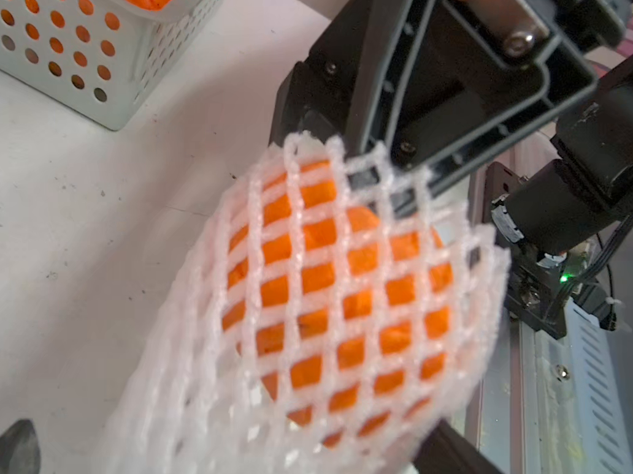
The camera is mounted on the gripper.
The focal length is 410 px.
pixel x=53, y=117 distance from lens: 0.21 m.
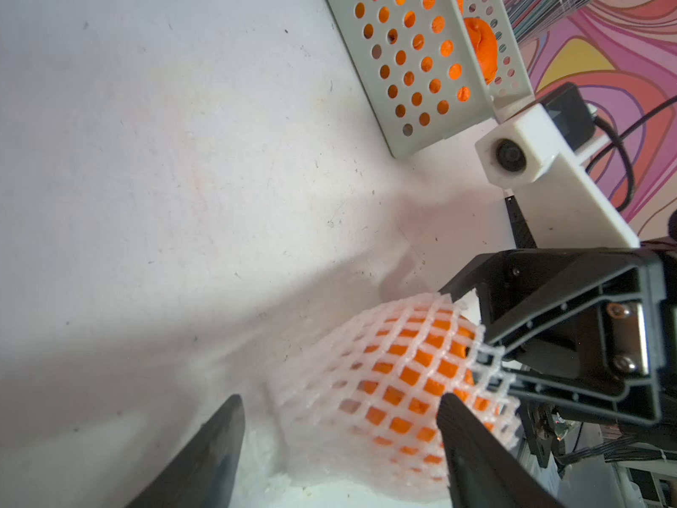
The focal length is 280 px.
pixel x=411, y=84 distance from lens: 0.21 m.
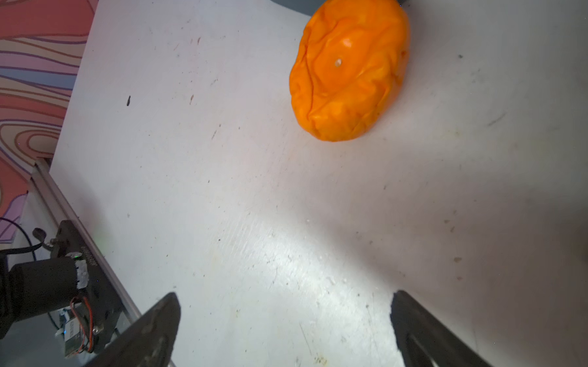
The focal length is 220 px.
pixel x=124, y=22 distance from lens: 0.32 m.
